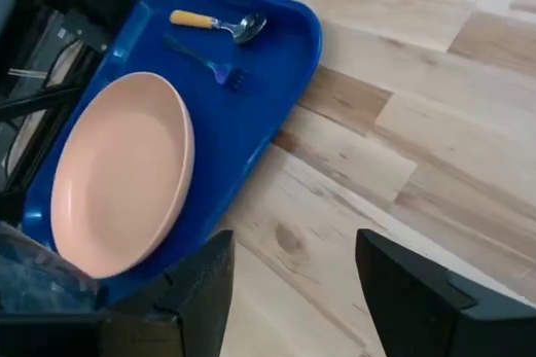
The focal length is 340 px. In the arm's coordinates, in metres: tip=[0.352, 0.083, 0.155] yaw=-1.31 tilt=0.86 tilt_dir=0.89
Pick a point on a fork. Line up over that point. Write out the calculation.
Fork: pixel (230, 75)
Where the gripper would land: (413, 268)
Error right in the image: about -0.163 m
Error up in the image: about 0.214 m
Image right, in the arm's axes = (cos(yaw), sin(yaw)) = (cos(-1.31), sin(-1.31)) = (0.258, -0.966)
Image up, in the arm's axes = (-sin(yaw), cos(yaw)) = (0.966, 0.258)
Move = error right * image right + error up * image up = -0.163 * (0.258, -0.966) + 0.214 * (0.966, 0.258) = (0.165, 0.213) m
Goal = tip + move = (0.352, 0.083) + (0.165, 0.213) = (0.517, 0.296) m
Distance to move = sqrt(0.165^2 + 0.213^2) = 0.269 m
Already lined up (within 0.02 m)? 0.269 >= 0.02, so no
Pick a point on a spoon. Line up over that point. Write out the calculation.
Spoon: pixel (244, 31)
Where the gripper would land: (413, 268)
Error right in the image: about -0.145 m
Error up in the image: about 0.265 m
Image right, in the arm's axes = (cos(yaw), sin(yaw)) = (cos(-1.31), sin(-1.31)) = (0.258, -0.966)
Image up, in the arm's axes = (-sin(yaw), cos(yaw)) = (0.966, 0.258)
Move = error right * image right + error up * image up = -0.145 * (0.258, -0.966) + 0.265 * (0.966, 0.258) = (0.219, 0.208) m
Goal = tip + move = (0.352, 0.083) + (0.219, 0.208) = (0.571, 0.291) m
Distance to move = sqrt(0.219^2 + 0.208^2) = 0.302 m
Already lined up (within 0.02 m)? 0.302 >= 0.02, so no
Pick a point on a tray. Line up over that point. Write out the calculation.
Tray: pixel (239, 117)
Where the gripper would land: (413, 268)
Error right in the image: about -0.155 m
Error up in the image: about 0.163 m
Image right, in the arm's axes = (cos(yaw), sin(yaw)) = (cos(-1.31), sin(-1.31)) = (0.258, -0.966)
Image up, in the arm's axes = (-sin(yaw), cos(yaw)) = (0.966, 0.258)
Move = error right * image right + error up * image up = -0.155 * (0.258, -0.966) + 0.163 * (0.966, 0.258) = (0.117, 0.192) m
Goal = tip + move = (0.352, 0.083) + (0.117, 0.192) = (0.469, 0.275) m
Distance to move = sqrt(0.117^2 + 0.192^2) = 0.225 m
Already lined up (within 0.02 m)? 0.225 >= 0.02, so no
